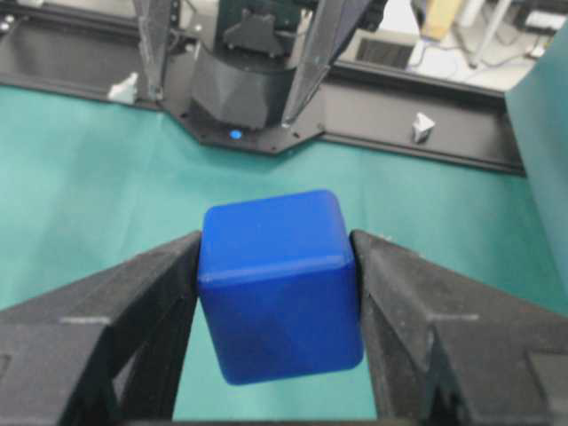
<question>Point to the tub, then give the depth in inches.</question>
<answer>No tub in view, so I can't say.</answer>
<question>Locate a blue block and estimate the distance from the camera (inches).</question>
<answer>(x=280, y=284), 5.5 in</answer>
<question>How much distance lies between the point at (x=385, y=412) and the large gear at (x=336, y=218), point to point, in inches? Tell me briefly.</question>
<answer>The camera can't see the large gear from here.</answer>
